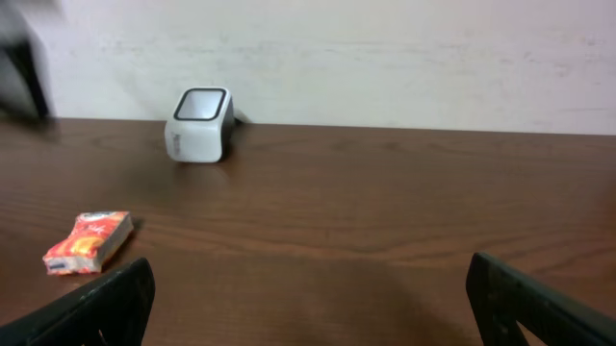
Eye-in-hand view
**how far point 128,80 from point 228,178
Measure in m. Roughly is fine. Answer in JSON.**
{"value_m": 0.33}

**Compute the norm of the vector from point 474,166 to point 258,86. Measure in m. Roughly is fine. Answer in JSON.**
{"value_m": 0.39}

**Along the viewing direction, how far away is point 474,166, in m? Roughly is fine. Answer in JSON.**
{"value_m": 0.47}

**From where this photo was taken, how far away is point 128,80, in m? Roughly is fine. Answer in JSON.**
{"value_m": 0.60}

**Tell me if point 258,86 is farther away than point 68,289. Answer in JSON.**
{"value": true}

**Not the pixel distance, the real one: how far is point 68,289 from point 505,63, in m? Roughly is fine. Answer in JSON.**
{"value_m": 0.66}

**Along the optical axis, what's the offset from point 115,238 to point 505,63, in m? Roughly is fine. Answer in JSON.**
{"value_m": 0.20}

